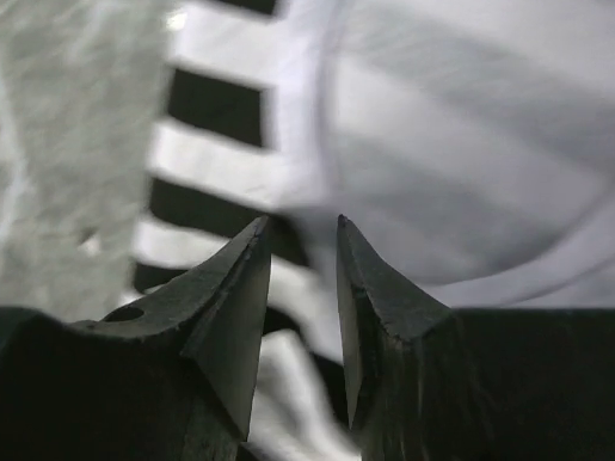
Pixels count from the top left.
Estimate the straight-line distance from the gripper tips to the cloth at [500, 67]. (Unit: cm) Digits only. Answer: 7.5
